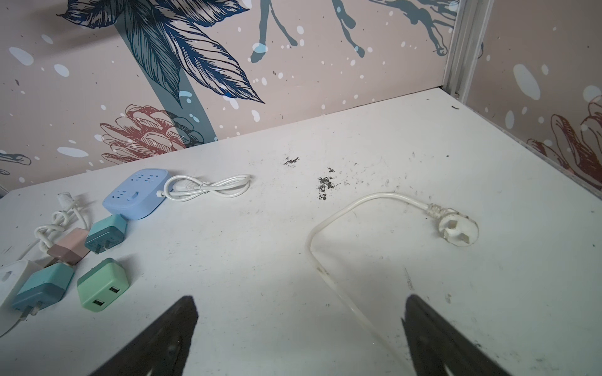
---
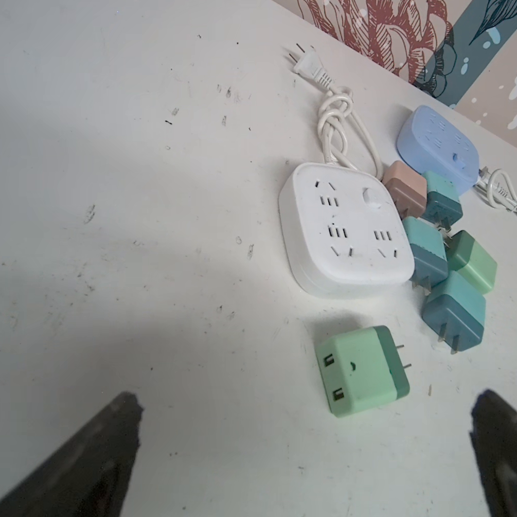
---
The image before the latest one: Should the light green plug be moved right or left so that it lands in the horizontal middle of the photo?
Right

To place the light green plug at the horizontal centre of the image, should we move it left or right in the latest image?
Left

